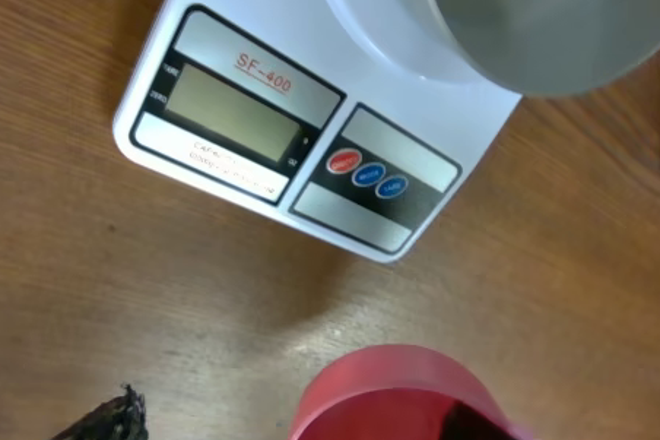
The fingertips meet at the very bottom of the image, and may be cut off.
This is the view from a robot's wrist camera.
Q: Tell me how much farther the gripper must advance to line up with the scale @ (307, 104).
A: About 12.4 cm.
Q: Tell me how much farther the gripper must advance to line up with the blue MODE button @ (392, 186).
A: About 14.2 cm.
Q: sideways offset the blue MODE button @ (392, 186) vs gripper
A: Roughly 4.3 cm right for the blue MODE button @ (392, 186).
Q: The blue MODE button @ (392, 186) relative to the end effector axis, up/down, as seen from the wrist camera?
A: About 0.5 cm up.
Q: Does the ray from the fingers go within 2 cm of the scale?
A: nope
